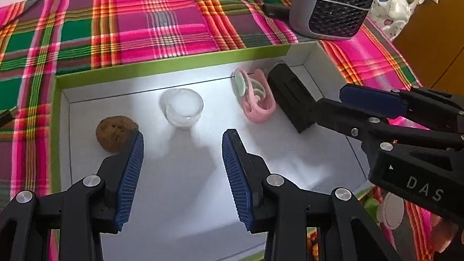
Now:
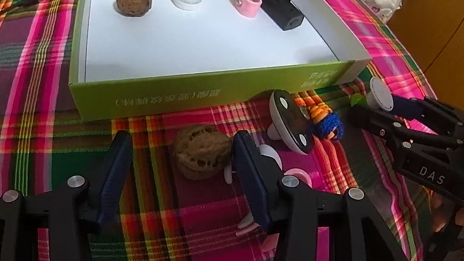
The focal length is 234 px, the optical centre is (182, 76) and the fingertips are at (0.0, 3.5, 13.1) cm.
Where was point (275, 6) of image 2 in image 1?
[293, 106]
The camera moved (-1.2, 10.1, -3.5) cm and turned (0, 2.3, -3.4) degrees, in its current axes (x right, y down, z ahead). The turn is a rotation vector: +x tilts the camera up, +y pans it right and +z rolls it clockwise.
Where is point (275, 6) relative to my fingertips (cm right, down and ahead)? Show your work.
In image 1: (293, 106)
Lens distortion: too large to triangulate
Depth by eye: about 21.7 cm
Right of the camera: about 9.5 cm
Down from the camera: about -7.1 cm
From the fingertips = (right, down, depth) - fingertips = (9.5, -7.1, 21.7) - (0.0, 3.5, 13.1) = (9.5, -10.6, 8.6) cm
Between the fingers? no
